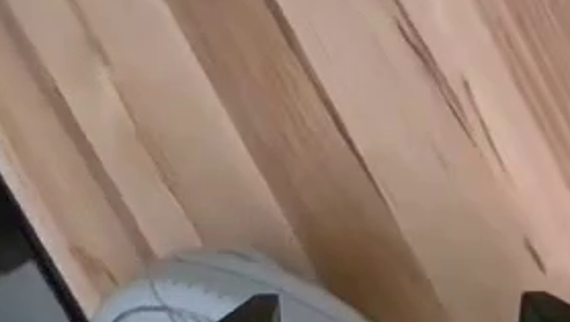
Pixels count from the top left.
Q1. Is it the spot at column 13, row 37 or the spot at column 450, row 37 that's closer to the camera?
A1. the spot at column 450, row 37

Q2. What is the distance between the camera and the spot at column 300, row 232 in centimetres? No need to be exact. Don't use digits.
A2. twenty-three centimetres

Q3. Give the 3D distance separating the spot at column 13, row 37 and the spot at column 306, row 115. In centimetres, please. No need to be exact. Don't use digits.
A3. sixteen centimetres

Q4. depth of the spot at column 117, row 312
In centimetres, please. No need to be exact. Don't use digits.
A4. nineteen centimetres

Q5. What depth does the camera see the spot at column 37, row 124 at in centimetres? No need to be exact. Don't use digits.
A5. thirty-two centimetres

